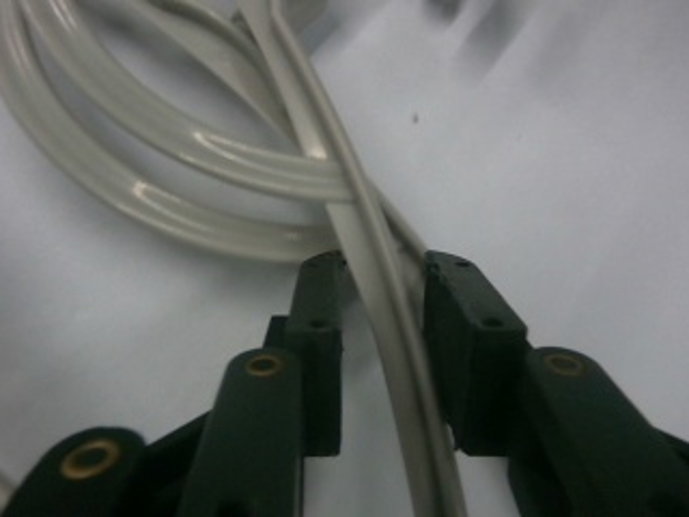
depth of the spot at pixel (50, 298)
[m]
The camera sees the spot at pixel (50, 298) at a depth of 0.111 meters.
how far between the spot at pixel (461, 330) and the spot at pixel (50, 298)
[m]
In the real scene, the spot at pixel (461, 330) and the spot at pixel (50, 298) are separated by 0.096 meters, point to point.
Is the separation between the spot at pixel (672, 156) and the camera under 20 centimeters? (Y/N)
Y
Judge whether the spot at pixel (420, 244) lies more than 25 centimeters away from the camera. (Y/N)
N
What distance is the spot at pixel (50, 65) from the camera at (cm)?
From the viewpoint of this photo, the spot at pixel (50, 65) is 9.7 centimeters away.
